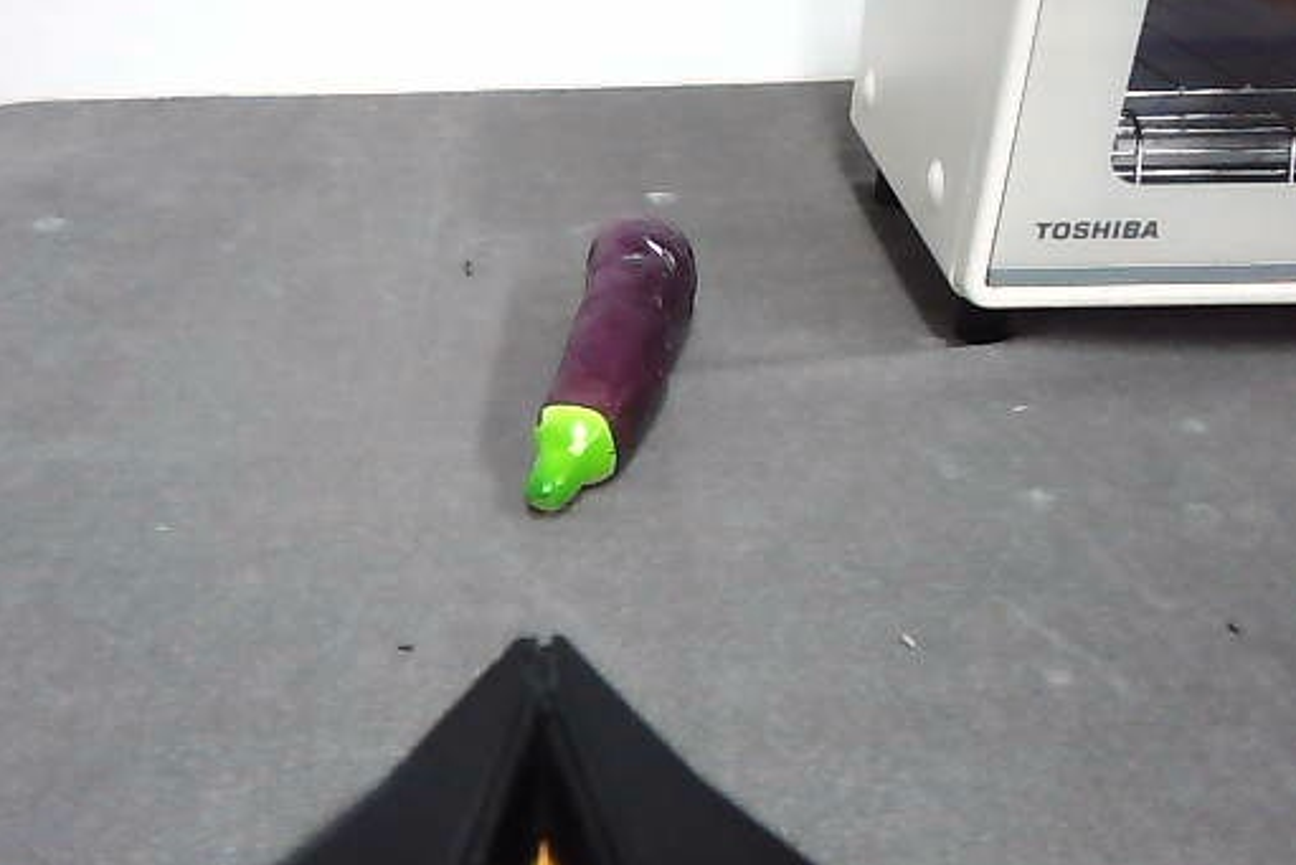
- what depth is the eggplant @ (620, 348) at
No need to be exact.
- 387 mm
- Camera-to-oven @ (1129, 62) range? No need to be exact.
- 365 mm
- Looking at the eggplant @ (620, 348), how wide is it? No need to be exact.
- 39 mm
